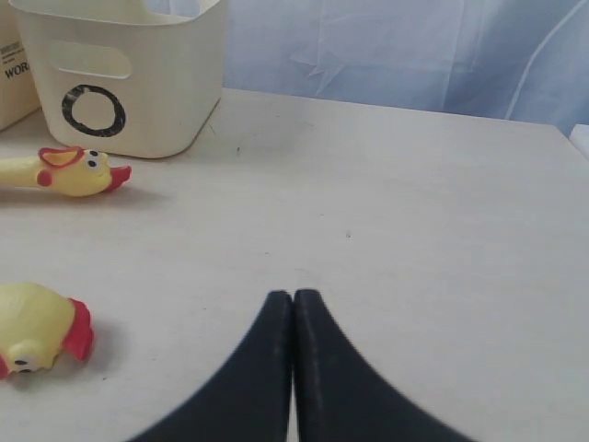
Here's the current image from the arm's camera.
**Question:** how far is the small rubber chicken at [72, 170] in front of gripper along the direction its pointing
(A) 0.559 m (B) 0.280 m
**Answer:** B

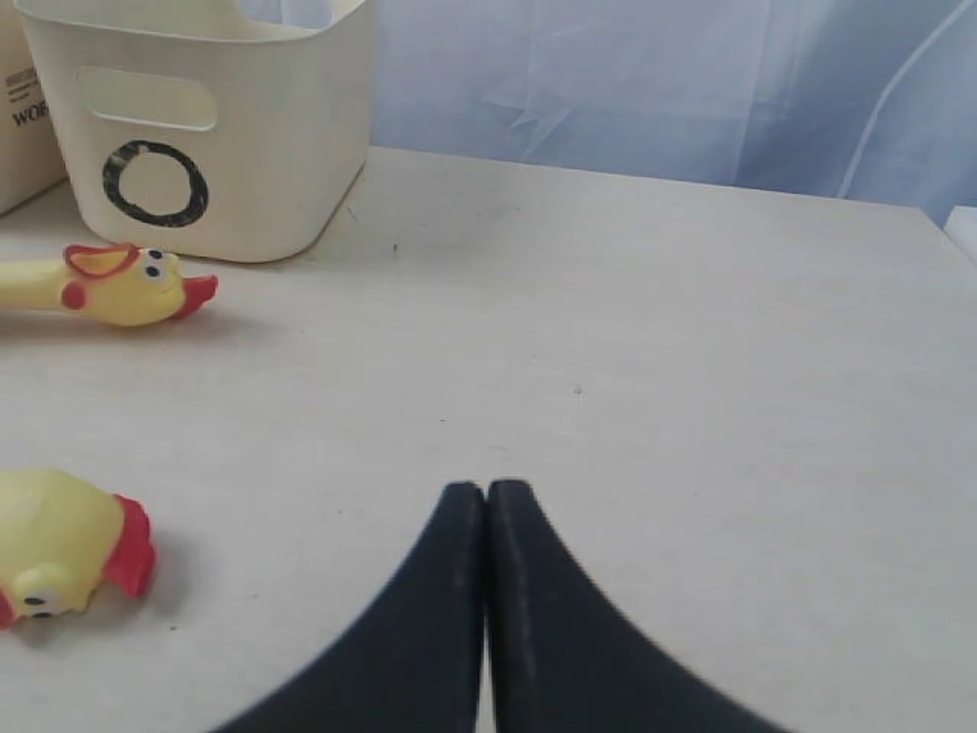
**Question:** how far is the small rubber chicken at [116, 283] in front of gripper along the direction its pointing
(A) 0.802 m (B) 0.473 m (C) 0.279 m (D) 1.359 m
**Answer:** C

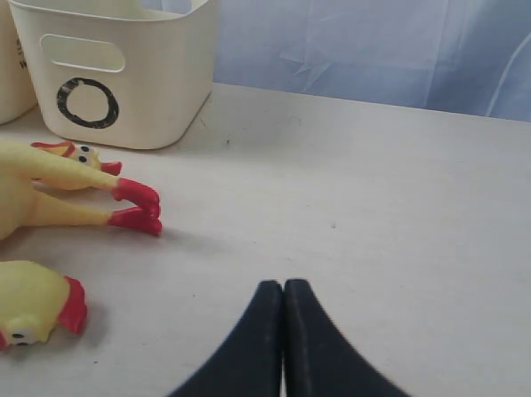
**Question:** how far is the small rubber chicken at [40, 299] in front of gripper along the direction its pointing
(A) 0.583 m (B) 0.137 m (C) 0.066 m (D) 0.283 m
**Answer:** B

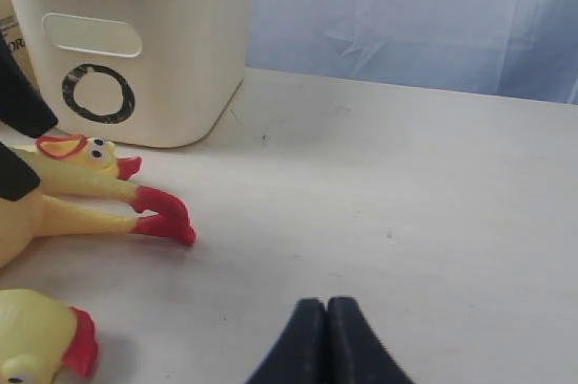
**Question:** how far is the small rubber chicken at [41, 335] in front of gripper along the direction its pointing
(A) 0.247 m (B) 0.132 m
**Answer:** B

